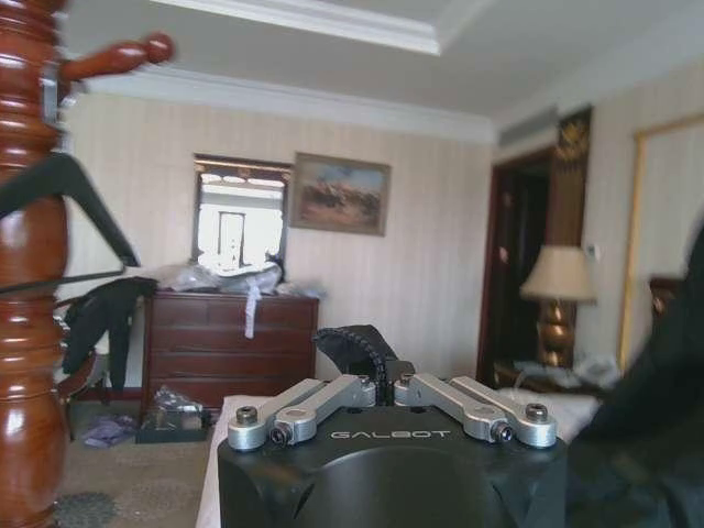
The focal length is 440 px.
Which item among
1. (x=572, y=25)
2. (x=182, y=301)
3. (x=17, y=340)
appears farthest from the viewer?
(x=182, y=301)

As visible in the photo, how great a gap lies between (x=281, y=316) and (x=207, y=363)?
593mm

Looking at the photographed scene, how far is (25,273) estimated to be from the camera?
1.382 feet

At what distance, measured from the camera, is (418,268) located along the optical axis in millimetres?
3837

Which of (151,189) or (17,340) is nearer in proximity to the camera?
(17,340)

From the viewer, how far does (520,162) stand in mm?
3481

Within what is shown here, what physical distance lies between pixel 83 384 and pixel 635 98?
3.611 m

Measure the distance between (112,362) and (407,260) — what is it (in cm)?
236.5

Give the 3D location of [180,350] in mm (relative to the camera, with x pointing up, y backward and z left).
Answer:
(-545, -2942, 1177)

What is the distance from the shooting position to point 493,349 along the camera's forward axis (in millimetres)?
3873

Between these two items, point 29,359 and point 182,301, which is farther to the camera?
point 182,301

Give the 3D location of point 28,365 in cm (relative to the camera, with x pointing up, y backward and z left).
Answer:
(-9.8, -44.0, 33.4)

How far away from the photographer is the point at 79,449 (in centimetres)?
244.6

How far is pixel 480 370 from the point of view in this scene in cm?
392.4

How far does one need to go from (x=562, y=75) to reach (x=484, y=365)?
2404mm

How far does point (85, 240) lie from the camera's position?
3.197 meters

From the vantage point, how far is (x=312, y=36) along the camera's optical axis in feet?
8.663
